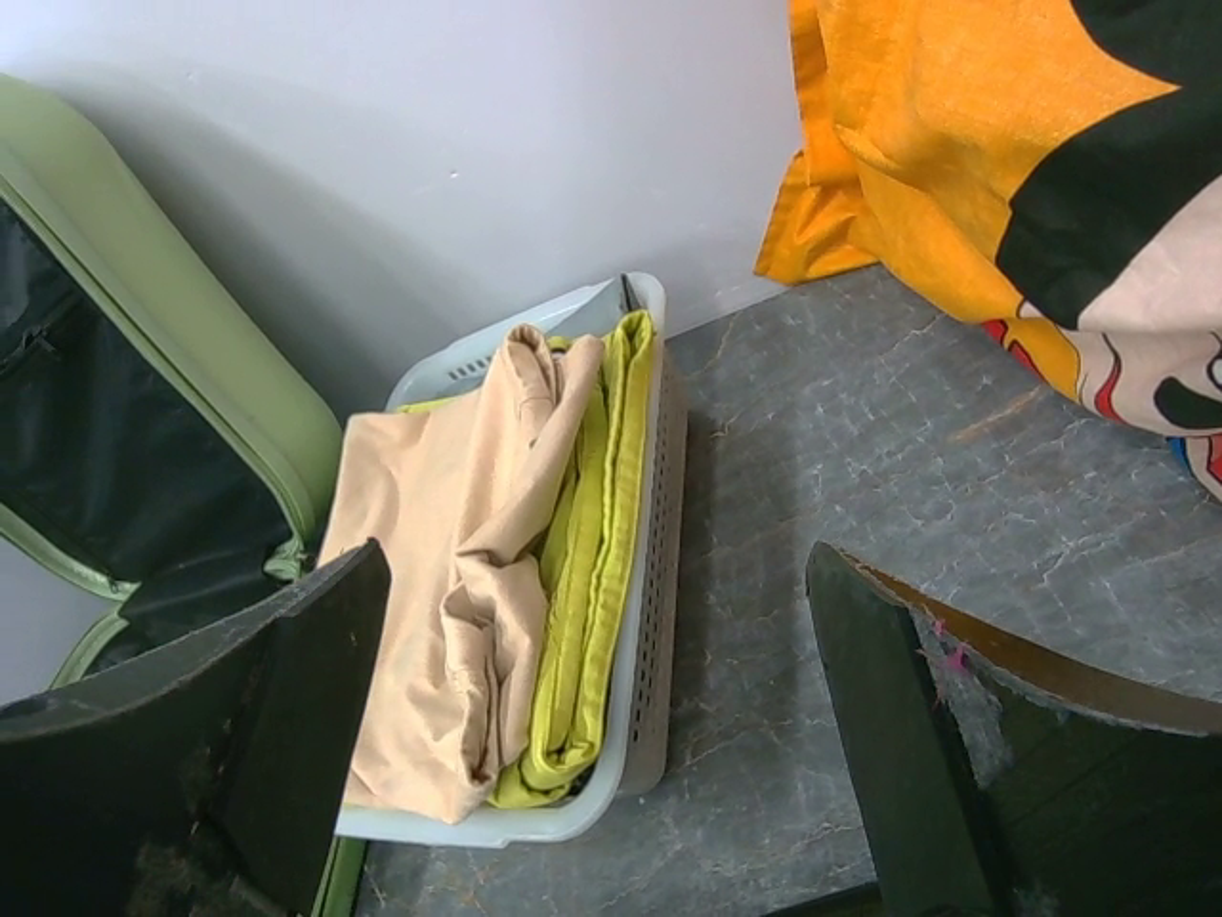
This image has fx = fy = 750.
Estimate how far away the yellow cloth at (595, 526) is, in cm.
39.6
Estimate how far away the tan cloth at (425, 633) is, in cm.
46.0
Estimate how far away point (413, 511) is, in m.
0.491
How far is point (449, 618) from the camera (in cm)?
34.6
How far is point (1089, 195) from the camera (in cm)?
25.5
